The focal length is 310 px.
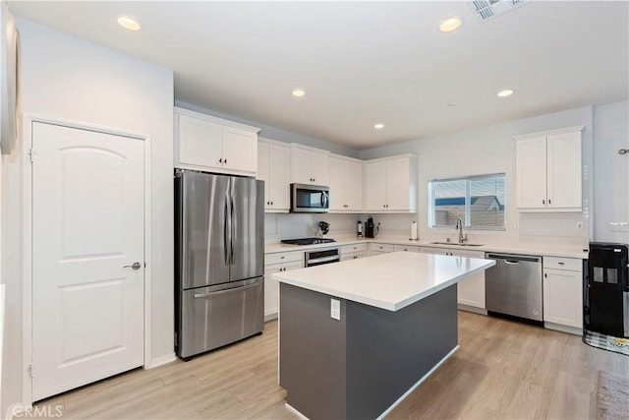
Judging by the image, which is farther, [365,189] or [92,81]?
[365,189]

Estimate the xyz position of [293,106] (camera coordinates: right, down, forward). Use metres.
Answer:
(-0.26, -1.25, 3.78)

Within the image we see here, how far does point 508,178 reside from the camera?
14.4ft

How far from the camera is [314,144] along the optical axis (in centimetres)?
541

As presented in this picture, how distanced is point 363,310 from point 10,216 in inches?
96.7

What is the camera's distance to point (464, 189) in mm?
4891

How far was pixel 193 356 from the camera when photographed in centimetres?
295

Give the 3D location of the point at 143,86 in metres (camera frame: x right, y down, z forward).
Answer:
(-1.49, -1.08, 2.72)

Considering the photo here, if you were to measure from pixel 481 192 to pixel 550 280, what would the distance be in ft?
5.10

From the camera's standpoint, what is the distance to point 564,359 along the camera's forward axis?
2895 millimetres

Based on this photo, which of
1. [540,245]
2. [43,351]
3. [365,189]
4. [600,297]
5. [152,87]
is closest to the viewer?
[43,351]

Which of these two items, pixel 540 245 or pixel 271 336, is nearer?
pixel 271 336

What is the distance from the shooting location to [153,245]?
9.09ft

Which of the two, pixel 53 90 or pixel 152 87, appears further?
pixel 152 87

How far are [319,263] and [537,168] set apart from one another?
10.0ft

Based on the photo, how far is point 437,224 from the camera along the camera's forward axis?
516cm

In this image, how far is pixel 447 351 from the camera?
2.93 metres

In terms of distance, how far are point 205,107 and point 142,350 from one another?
2761 mm

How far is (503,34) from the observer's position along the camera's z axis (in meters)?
2.29

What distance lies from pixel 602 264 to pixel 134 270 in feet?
15.5

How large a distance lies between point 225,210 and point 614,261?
4.13m

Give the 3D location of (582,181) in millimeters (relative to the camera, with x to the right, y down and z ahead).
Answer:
(3173, -338, 3689)

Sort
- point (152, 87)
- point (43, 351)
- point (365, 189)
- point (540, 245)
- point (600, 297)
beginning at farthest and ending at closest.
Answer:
point (365, 189) → point (540, 245) → point (600, 297) → point (152, 87) → point (43, 351)
